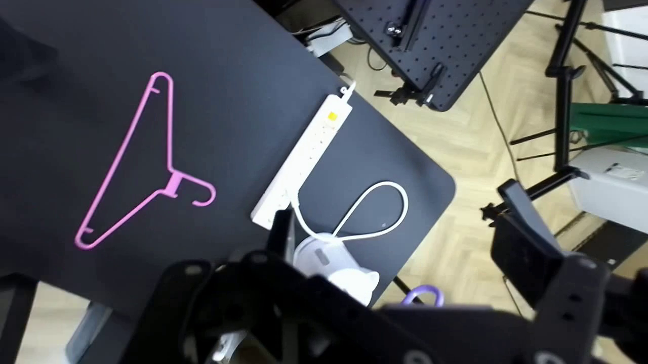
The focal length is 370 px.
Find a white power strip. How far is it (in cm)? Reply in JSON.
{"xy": [320, 132], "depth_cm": 79.6}
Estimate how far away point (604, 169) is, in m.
2.00
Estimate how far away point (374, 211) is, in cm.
93.0
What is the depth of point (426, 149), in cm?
183.7
